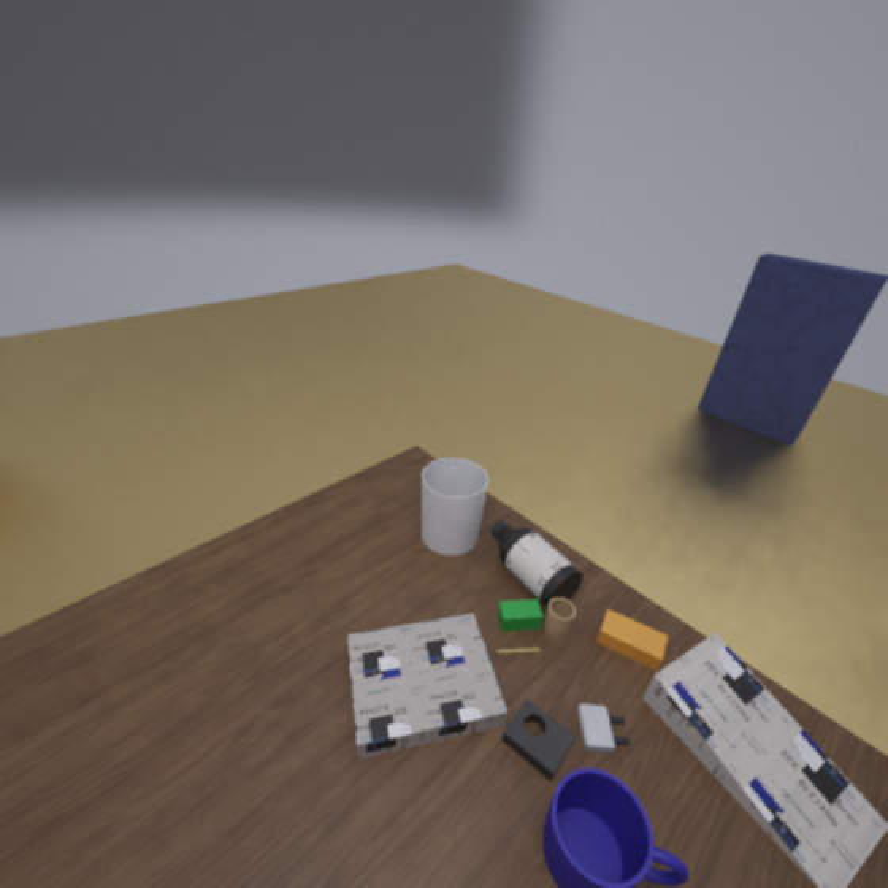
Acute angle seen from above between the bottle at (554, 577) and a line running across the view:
55°
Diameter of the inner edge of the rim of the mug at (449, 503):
0.10 meters
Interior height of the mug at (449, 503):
0.11 meters
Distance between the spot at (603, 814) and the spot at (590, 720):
0.09 meters
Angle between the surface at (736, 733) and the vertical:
77°
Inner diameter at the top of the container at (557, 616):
0.03 meters
